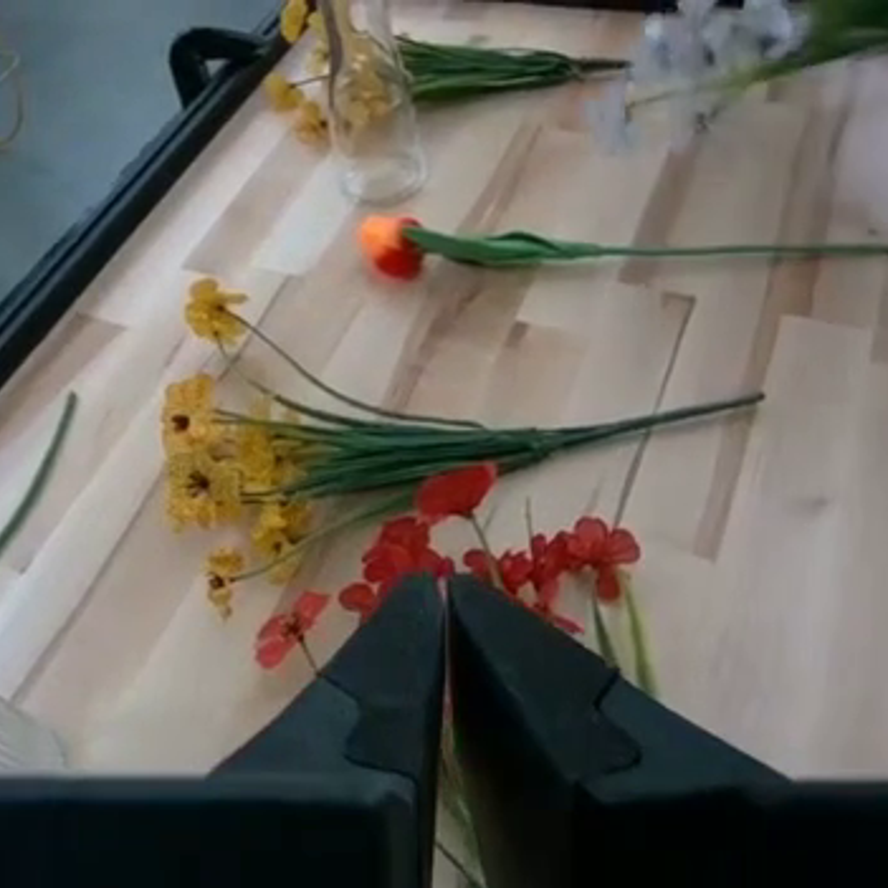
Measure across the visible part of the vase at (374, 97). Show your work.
Physical size ≈ 4.9 cm
Endpoints: (330, 107), (409, 91)
Size in pixels = √((409 − 330)² + (107 − 91)²) = 81 px
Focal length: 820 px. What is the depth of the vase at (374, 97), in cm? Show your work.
Depth = focal length × physical size / size in pixels = 820 × 4.9 / 81 = 49.6 cm
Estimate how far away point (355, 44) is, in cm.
46.3
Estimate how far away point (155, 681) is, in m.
0.366
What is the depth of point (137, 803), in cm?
3.5
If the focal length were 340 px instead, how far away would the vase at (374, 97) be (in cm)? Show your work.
Depth = focal length × physical size / size in pixels = 340 × 4.9 / 81 = 20.6 cm
